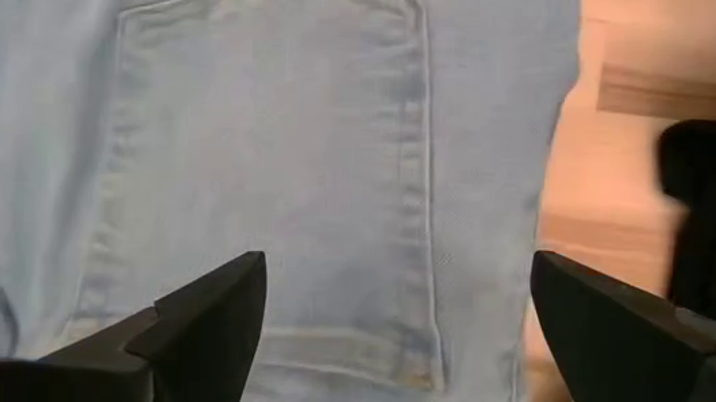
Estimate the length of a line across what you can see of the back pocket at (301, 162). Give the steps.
True size ≈ 15.4 cm
Opposite edges: (110, 133), (429, 182)
Size in pixels = √((429 − 110)² + (182 − 133)²) = 323 px
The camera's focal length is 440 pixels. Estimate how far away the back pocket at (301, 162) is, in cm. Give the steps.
Depth = focal length × true size ÷ size in pixels = 440 × 15.4 ÷ 323 = 21.0 cm
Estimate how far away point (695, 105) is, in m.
0.21
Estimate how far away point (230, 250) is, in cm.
21.1
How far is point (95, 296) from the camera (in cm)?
21.1
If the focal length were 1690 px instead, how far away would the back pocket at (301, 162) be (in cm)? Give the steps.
Depth = focal length × true size ÷ size in pixels = 1690 × 15.4 ÷ 323 = 80.6 cm
